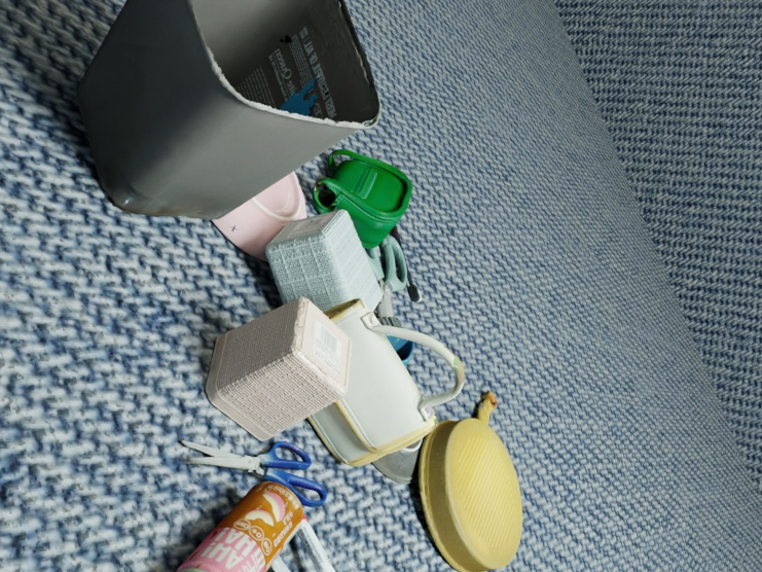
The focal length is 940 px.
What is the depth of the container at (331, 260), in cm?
103.6
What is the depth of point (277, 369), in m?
0.866
